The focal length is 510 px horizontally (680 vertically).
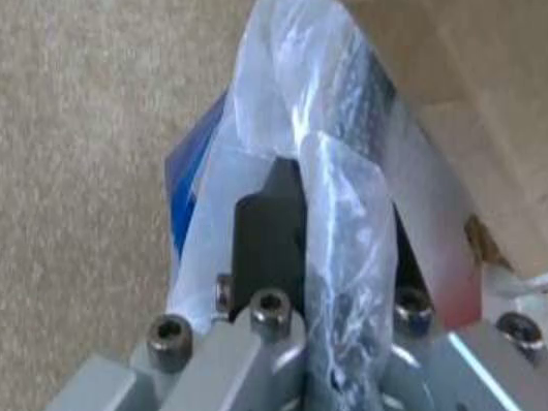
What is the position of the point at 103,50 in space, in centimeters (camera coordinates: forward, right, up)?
(47.9, -16.4, 11.3)

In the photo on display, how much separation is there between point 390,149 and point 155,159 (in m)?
0.38

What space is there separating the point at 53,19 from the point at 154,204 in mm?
167

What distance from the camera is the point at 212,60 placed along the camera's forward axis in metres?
0.52

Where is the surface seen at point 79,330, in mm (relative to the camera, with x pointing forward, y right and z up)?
(402, -157, -76)

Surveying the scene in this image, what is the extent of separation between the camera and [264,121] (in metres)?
0.15

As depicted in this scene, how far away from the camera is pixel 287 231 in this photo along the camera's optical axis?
0.12m

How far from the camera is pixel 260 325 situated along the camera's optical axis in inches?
3.75

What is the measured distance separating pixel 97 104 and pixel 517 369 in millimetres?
439

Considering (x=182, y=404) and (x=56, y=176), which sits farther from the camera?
(x=56, y=176)

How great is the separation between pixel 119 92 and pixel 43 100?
0.221 ft

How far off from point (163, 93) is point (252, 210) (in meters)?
0.39

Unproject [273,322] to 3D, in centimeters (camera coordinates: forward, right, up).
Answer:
(9.5, 0.0, -1.6)

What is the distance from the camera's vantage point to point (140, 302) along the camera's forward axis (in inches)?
16.80

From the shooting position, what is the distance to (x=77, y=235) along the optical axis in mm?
422

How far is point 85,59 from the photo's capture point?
46.9 centimetres

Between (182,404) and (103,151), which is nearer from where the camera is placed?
(182,404)

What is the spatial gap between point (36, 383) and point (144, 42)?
0.26m

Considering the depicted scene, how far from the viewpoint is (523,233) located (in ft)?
0.44

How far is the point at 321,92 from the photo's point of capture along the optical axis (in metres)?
0.13
